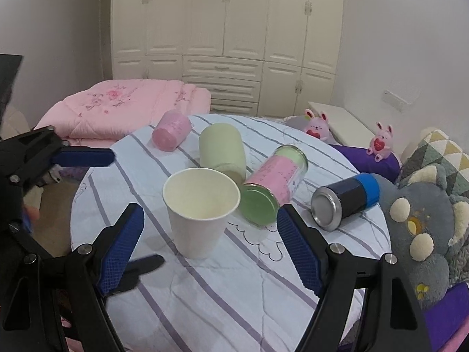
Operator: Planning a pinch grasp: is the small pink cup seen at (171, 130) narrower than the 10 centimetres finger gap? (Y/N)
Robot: Y.
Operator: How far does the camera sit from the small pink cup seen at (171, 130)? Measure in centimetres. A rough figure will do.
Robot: 40 centimetres.
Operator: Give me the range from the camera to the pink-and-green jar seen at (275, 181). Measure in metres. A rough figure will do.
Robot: 0.25 metres.
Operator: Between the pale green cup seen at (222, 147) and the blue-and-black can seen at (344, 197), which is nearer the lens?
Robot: The blue-and-black can.
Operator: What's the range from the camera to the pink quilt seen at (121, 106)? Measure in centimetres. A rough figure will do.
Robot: 105 centimetres.
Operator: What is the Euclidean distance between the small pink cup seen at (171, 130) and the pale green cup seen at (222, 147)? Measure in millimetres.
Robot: 127 millimetres.
